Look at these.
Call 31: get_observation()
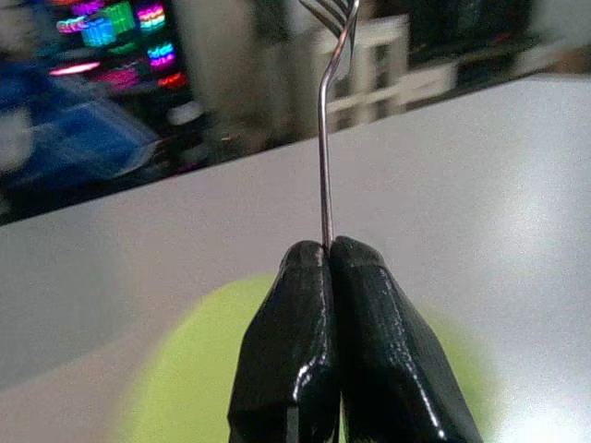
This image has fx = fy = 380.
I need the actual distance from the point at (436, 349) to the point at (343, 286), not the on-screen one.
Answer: 2.0 centimeters
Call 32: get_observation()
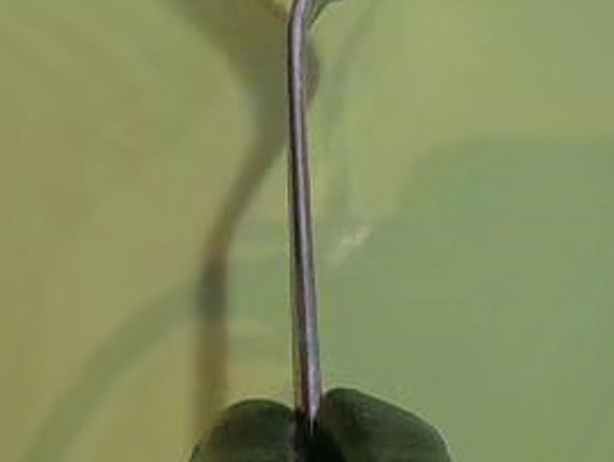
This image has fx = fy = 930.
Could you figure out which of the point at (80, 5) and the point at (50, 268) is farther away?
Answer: the point at (80, 5)
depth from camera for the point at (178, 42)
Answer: 18.2 centimeters
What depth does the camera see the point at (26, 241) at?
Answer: 16.0 centimeters
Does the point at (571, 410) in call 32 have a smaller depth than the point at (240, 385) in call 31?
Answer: no
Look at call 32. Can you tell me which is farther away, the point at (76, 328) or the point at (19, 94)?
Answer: the point at (19, 94)
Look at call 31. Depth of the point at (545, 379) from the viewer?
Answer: 24.5 centimeters
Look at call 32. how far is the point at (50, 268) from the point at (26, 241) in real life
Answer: 0.8 centimeters
